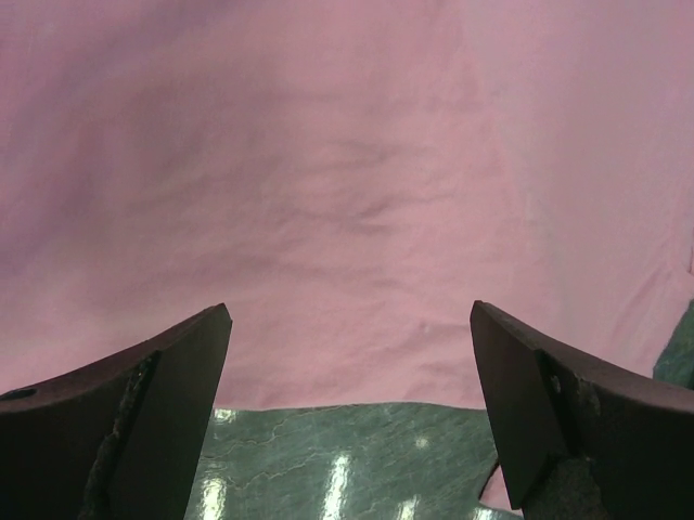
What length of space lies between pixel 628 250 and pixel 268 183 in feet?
1.151

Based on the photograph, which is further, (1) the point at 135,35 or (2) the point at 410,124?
(2) the point at 410,124

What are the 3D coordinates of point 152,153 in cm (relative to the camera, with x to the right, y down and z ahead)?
(-8.4, -4.6, 17.7)

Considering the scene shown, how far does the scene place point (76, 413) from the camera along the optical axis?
0.227 feet

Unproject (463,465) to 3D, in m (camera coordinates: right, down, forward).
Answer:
(0.090, 0.165, 0.342)

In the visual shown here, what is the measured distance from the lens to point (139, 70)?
169mm

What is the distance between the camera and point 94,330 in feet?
0.597

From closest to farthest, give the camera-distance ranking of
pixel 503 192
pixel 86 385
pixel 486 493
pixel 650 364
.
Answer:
pixel 86 385
pixel 503 192
pixel 486 493
pixel 650 364

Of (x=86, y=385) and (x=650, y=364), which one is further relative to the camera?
(x=650, y=364)

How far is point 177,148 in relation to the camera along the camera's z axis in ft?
0.596

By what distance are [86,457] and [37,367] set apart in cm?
13.5

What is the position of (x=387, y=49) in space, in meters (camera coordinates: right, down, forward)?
(0.018, -0.111, 0.220)

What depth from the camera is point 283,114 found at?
201 mm

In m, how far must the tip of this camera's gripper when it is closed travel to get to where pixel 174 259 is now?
0.092

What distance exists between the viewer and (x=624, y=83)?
0.331 meters

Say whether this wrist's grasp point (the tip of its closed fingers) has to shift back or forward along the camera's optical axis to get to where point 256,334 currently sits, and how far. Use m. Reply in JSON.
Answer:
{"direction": "forward", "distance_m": 0.071}

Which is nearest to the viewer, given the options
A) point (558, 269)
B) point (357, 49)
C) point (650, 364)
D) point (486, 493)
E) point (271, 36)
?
point (271, 36)

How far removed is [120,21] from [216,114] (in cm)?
4.7

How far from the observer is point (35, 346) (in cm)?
17.3

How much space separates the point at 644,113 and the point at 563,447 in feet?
1.231

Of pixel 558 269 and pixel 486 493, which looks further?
pixel 486 493

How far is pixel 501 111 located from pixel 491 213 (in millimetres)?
66

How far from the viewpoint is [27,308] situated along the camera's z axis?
169 millimetres

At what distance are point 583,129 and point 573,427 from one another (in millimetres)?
301

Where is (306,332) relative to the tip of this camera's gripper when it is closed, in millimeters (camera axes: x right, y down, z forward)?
(-24, 20, 86)

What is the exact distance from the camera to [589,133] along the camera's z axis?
322 millimetres

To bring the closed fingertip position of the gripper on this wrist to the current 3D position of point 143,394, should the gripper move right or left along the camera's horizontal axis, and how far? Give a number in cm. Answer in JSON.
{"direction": "left", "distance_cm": 4.3}
